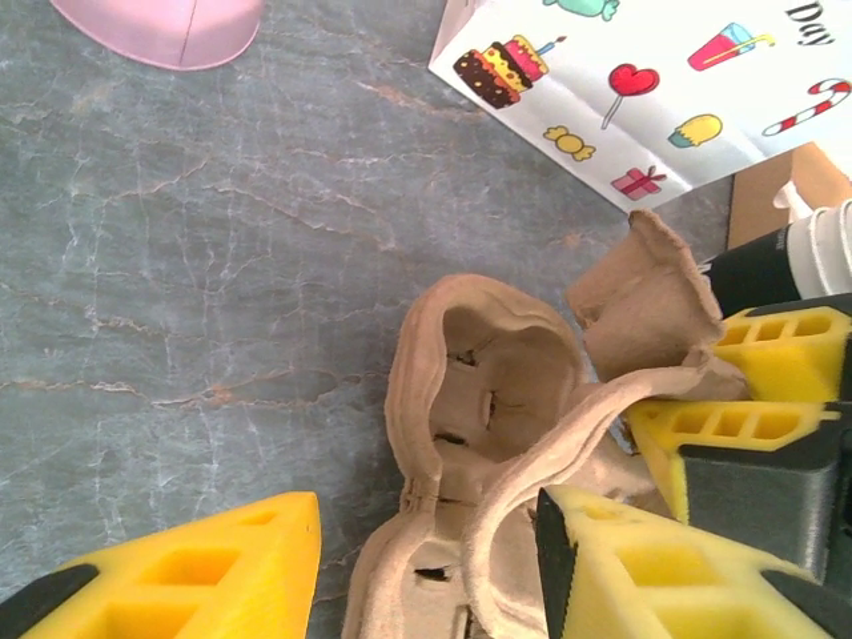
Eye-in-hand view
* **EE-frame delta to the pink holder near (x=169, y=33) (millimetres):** left: 117 / up: 87 / forward: 196
